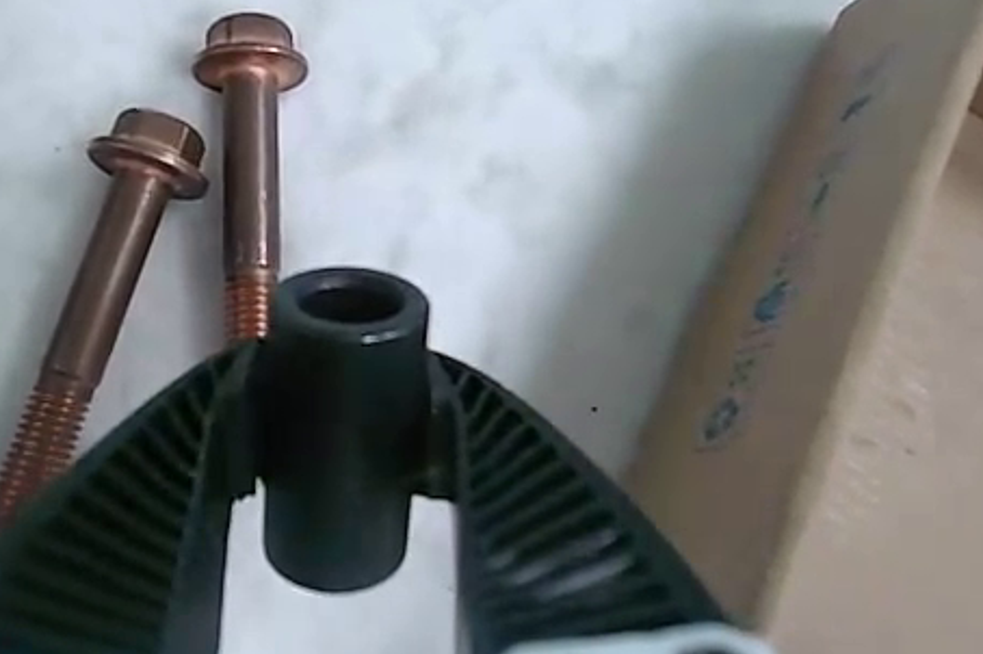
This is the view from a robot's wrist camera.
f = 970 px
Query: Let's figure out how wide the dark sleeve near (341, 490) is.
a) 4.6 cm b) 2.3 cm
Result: b
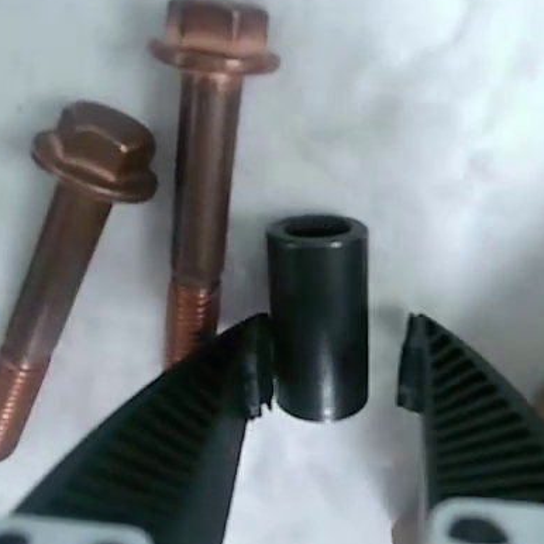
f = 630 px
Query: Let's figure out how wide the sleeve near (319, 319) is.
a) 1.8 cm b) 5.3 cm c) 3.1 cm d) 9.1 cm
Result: a
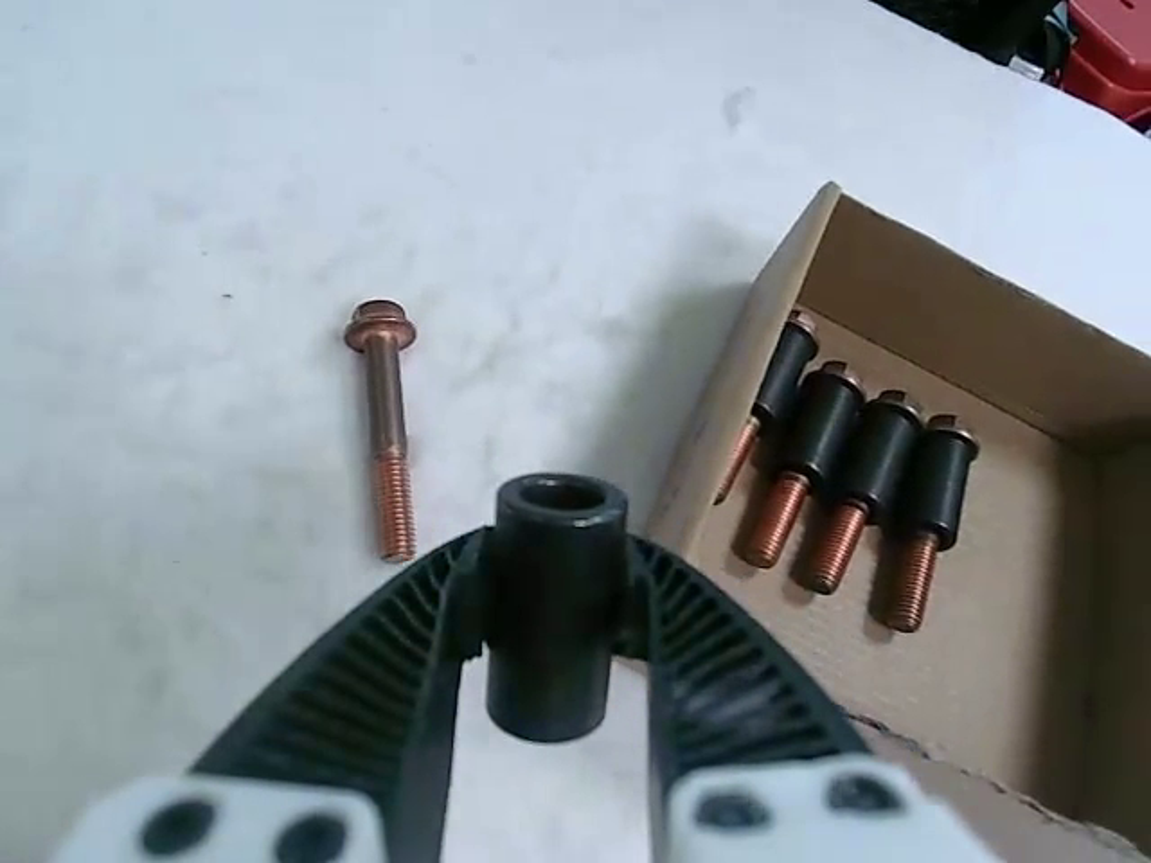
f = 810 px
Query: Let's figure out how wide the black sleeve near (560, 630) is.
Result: 2.0 cm
